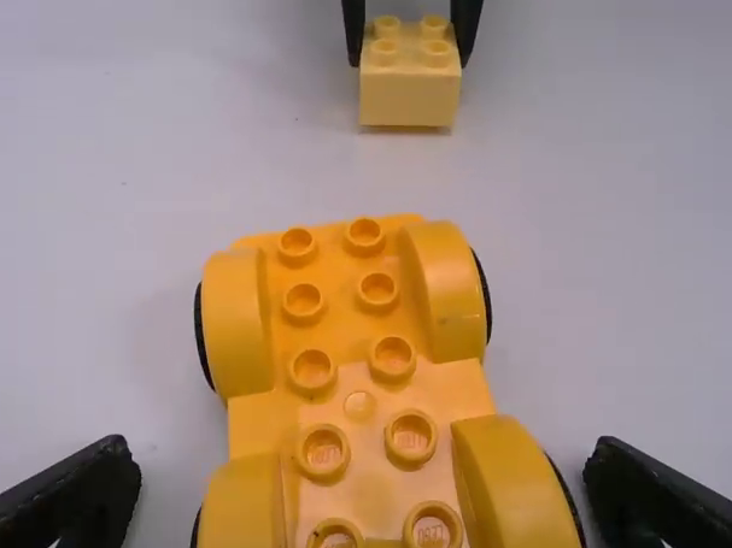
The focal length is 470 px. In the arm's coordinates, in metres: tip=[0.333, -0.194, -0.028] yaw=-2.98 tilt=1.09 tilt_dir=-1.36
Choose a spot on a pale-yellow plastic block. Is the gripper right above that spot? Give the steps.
Pale-yellow plastic block: at (409, 60)
Where the gripper would land: (358, 464)
Offset right in the image ≈ 0.019 m
Offset up in the image ≈ 0.125 m
Image right, in the arm's axes = (cos(yaw), sin(yaw)) = (cos(-2.98), sin(-2.98)) = (-0.987, -0.161)
Image up, in the arm's axes = (-sin(yaw), cos(yaw)) = (0.161, -0.987)
Move = offset right × image right + offset up × image up = 0.019 × (-0.987, -0.161) + 0.125 × (0.161, -0.987) = (0.001, -0.126) m
Target = tip + move = (0.333, -0.194) + (0.001, -0.126) = (0.334, -0.320) m
Distance to move = √(0.001² + (-0.126)²) = 0.126 m
Lined up (within 0.02 m)? 0.126 ≥ 0.02, so no
